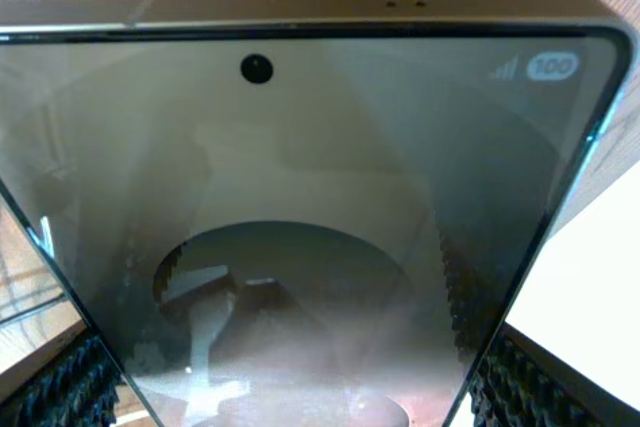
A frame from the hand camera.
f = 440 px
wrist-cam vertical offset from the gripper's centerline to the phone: up 4.9 centimeters
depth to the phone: 5.9 centimeters
